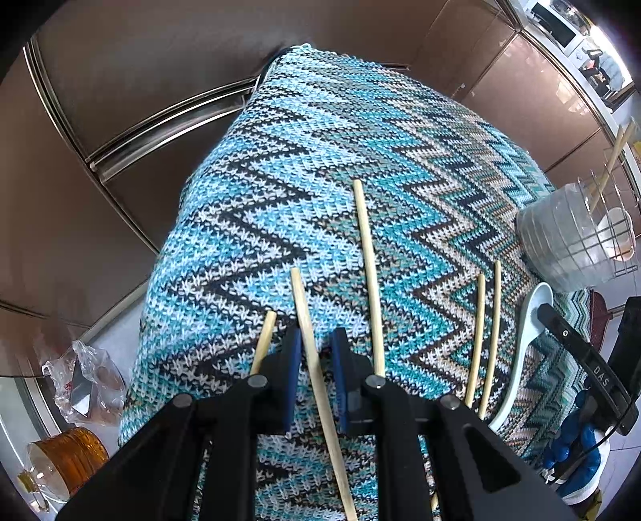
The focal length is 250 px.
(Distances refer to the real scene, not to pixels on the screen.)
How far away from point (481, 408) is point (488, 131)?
33.9 cm

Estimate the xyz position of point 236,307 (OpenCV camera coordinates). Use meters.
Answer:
(-0.041, 0.019, 0.118)

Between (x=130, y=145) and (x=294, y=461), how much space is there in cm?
30.9

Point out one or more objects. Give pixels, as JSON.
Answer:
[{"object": "amber glass dish", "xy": [68, 453]}]

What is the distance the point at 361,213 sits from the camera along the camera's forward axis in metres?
0.148

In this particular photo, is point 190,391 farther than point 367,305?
No

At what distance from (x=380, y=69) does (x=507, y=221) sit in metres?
0.231

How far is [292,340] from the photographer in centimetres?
10.9

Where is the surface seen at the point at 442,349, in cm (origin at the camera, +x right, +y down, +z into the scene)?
(8.0, 5.0, 13.7)

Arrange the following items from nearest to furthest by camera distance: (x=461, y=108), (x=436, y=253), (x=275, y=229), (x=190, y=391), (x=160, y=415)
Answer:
(x=160, y=415)
(x=190, y=391)
(x=275, y=229)
(x=436, y=253)
(x=461, y=108)

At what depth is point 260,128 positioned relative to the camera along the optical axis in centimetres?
15.4

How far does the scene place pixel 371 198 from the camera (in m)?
0.156

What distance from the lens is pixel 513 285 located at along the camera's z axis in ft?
0.560

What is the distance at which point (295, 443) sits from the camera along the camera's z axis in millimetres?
103

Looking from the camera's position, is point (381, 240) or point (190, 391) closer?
point (190, 391)

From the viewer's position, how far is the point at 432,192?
0.568 ft

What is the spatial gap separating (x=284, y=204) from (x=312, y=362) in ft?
0.293

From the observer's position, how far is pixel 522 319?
162 mm
